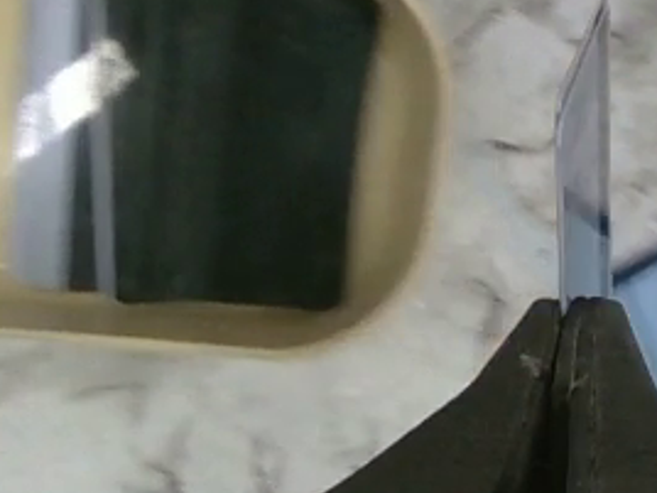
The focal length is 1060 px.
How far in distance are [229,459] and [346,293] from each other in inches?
2.48

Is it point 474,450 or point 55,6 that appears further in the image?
point 55,6

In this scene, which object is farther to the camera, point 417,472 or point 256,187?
point 256,187

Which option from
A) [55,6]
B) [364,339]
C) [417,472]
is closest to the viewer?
[417,472]

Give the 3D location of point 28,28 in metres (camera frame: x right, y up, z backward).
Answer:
(-0.069, 0.053, -0.279)

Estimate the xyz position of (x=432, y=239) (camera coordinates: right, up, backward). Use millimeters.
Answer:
(31, 2, -314)

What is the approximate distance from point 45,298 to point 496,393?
0.712ft

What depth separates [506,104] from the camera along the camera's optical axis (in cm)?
31.1

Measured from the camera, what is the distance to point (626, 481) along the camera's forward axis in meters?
0.082

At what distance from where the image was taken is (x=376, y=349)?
1.044 feet

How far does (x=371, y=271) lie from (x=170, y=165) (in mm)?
62

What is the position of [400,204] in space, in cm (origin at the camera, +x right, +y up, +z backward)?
(2.1, 1.2, -30.8)

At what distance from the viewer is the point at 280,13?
0.276 m

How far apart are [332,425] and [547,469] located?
23.3 centimetres

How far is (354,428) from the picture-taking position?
12.63 inches

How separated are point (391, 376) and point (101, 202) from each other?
0.095 meters

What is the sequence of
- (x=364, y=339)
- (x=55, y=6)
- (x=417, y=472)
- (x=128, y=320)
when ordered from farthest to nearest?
(x=364, y=339) → (x=128, y=320) → (x=55, y=6) → (x=417, y=472)

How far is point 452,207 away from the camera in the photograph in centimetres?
31.4

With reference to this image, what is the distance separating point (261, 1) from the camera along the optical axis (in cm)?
27.5

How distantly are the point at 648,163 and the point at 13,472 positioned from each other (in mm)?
196

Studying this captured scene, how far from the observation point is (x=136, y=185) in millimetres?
278

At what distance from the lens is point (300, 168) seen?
0.281m

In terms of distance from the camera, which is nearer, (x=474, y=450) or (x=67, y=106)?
(x=474, y=450)
